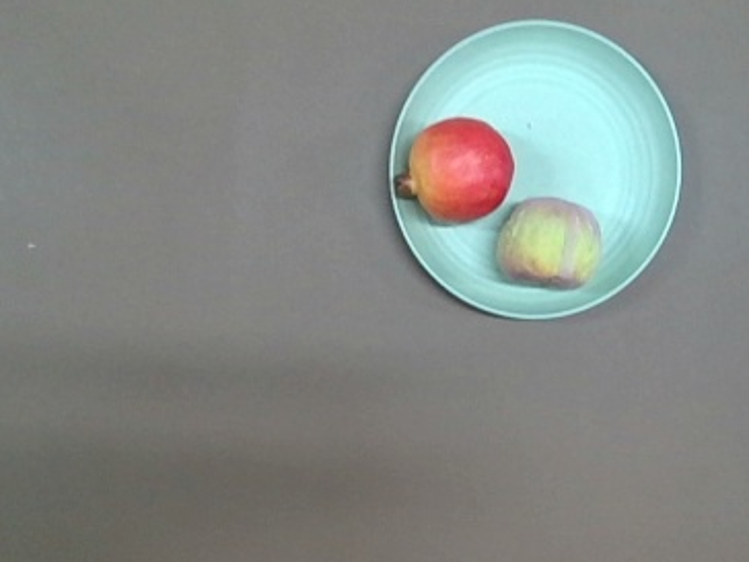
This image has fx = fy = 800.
**Question:** If a claw at its widest opening fit the red fruit seen at (459, 159) with no room to spare, could it pick up the green plate seen at (583, 118)?
**Answer:** No

**Question:** Hit the green plate seen at (583, 118) sideways toward the nearest side edge of the frame. Which way is that, left or right?
**Answer:** Right

**Question:** Someone sees this photo directly on a screen. Which half, left or right, should they look at to find the green plate seen at (583, 118)?
**Answer:** Right

